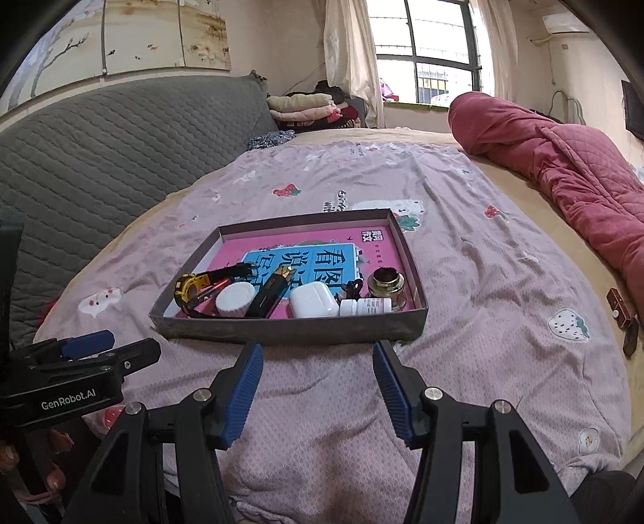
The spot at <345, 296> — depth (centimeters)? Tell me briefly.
The spot at <345, 296> lies at roughly 24.6cm from the camera.
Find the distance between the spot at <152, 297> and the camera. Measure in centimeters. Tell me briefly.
The spot at <152, 297> sits 32.0cm from the camera.
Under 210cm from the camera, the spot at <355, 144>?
yep
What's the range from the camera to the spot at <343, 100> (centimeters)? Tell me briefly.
Seen from the camera, the spot at <343, 100> lies at a depth of 199.4cm.
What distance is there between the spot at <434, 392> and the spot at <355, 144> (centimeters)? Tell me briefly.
Straight-line distance, the spot at <434, 392> to the spot at <355, 144>: 108.4cm.
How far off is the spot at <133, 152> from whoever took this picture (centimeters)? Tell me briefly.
The spot at <133, 152> lies at roughly 59.7cm from the camera.
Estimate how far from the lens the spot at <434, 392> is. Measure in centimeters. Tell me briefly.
The spot at <434, 392> sits 7.3cm from the camera.
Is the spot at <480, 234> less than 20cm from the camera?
nope
